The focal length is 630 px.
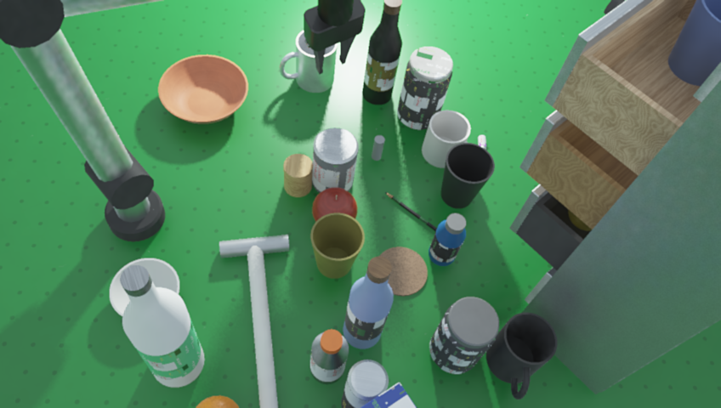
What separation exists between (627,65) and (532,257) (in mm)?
400

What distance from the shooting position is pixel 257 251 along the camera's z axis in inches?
39.57

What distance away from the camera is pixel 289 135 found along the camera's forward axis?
116.0 cm

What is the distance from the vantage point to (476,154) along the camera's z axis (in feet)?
3.518

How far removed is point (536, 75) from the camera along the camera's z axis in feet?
4.261

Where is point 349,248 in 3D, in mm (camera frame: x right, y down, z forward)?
(-17, 73, 1025)

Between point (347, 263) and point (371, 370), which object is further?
point (347, 263)

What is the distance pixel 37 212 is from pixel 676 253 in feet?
3.096

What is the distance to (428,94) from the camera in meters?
1.103

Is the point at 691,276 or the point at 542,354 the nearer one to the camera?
the point at 691,276

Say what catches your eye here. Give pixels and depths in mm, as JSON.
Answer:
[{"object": "bottle", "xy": [369, 305], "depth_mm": 833}, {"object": "cup", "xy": [467, 168], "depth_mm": 1105}]

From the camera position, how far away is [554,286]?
2.902 ft

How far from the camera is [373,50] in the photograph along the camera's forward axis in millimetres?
1105

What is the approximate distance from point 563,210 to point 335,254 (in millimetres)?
368

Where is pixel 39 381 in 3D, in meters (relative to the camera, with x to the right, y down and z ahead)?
(-0.459, 0.254, 0.896)

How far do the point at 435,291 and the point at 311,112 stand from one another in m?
0.420

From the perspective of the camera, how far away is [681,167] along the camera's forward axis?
611 mm

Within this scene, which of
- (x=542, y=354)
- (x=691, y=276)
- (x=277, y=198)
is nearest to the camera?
(x=691, y=276)
